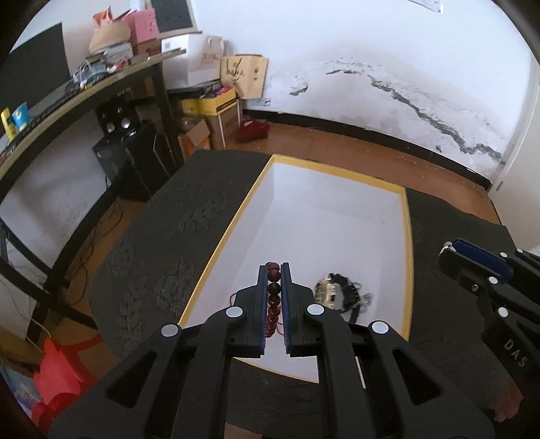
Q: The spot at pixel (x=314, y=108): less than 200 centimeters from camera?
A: yes
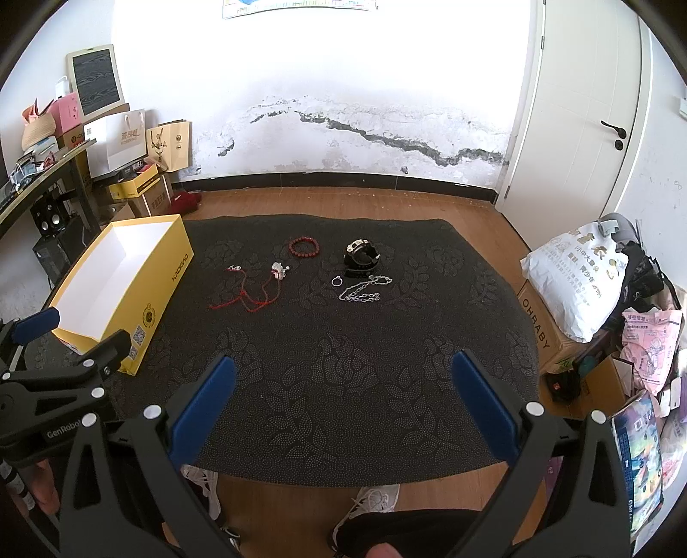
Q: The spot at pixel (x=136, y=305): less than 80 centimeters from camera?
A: yes
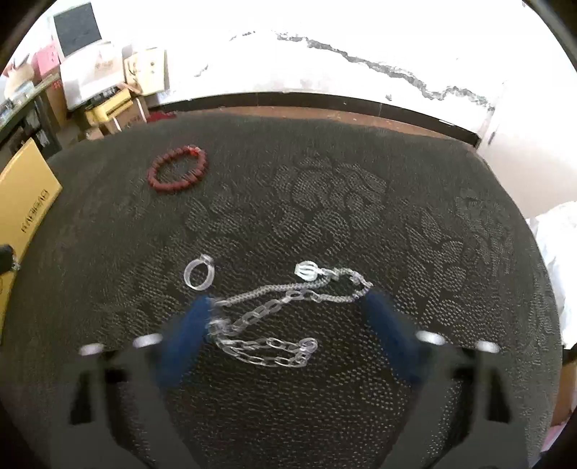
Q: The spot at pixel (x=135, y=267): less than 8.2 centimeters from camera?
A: no
